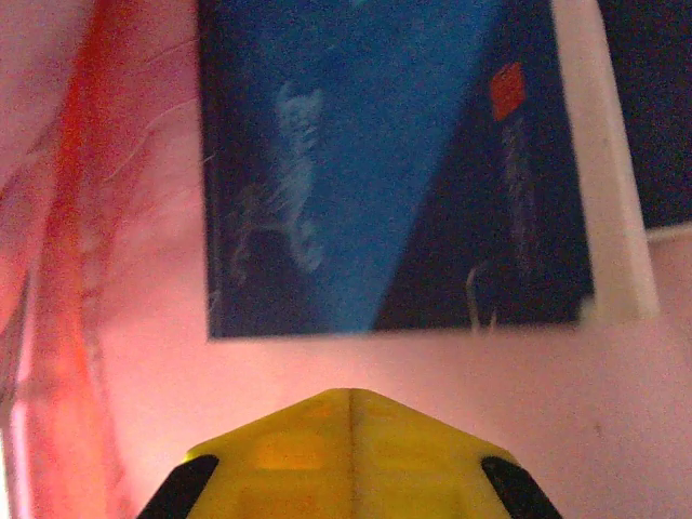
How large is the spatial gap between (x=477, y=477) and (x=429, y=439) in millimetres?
13

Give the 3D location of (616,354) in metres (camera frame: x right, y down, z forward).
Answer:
(0.063, 0.022, 0.098)

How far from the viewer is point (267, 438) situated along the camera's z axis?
2.82 inches

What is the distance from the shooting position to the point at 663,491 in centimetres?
9.3

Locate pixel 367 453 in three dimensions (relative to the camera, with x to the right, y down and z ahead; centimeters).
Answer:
(0.4, 3.0, 6.6)

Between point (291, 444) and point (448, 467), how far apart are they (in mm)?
26

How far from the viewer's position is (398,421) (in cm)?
7.6

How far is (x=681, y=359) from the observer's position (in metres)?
0.092

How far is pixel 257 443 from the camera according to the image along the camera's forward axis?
7.0 centimetres

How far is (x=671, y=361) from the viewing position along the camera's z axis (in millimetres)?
92

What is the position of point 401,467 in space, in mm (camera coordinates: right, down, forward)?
(8, 30, 62)

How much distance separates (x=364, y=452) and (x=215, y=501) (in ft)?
0.076

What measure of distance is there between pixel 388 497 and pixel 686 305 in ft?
0.259

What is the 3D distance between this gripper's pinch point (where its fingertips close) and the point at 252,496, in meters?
0.037

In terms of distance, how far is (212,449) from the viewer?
6.7 centimetres

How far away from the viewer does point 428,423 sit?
0.245 feet

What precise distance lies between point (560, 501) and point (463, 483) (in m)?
0.063

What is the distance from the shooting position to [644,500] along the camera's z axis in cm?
9.4

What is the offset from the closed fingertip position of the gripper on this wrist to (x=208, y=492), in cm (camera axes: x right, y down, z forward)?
(-1.9, -0.3, -3.8)
